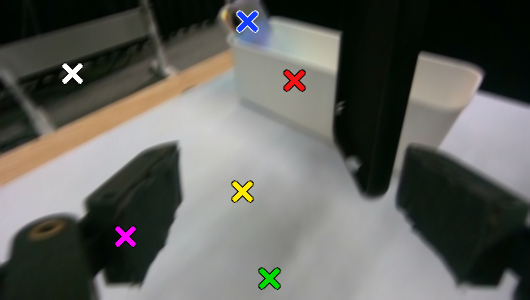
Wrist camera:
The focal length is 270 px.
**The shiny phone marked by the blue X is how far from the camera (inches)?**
14.0 inches.

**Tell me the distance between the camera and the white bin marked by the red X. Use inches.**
12.2 inches.

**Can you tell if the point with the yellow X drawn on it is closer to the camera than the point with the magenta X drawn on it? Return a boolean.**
False

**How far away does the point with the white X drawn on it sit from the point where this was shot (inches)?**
72.2 inches.

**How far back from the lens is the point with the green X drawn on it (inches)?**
8.7 inches.

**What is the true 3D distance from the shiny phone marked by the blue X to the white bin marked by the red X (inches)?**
4.5 inches.

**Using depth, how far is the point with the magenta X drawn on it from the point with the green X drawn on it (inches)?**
7.1 inches.

